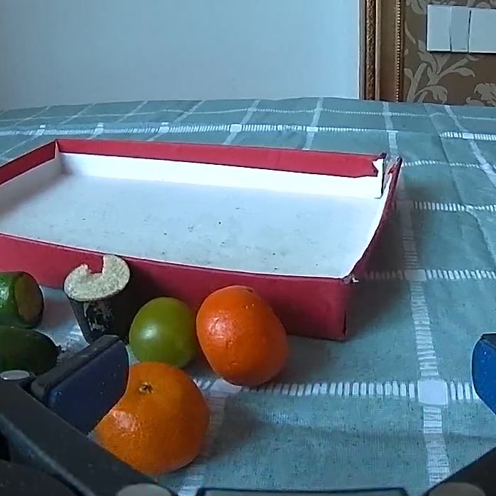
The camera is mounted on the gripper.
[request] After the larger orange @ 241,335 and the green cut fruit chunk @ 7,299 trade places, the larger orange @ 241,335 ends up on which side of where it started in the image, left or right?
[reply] Left
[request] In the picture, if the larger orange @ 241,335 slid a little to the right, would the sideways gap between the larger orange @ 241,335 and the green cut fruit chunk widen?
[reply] Yes
